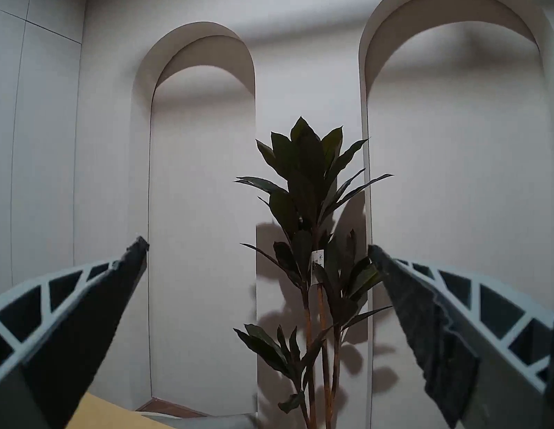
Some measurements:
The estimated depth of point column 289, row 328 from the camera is 1.53m.
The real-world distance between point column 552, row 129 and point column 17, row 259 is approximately 2.61m.
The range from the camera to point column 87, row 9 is 1.90m.
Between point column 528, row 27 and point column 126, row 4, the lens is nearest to point column 528, row 27.
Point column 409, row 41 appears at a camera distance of 1.46m.
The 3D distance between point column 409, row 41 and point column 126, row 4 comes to 1.66m.
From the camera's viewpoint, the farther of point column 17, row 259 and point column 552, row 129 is point column 17, row 259.
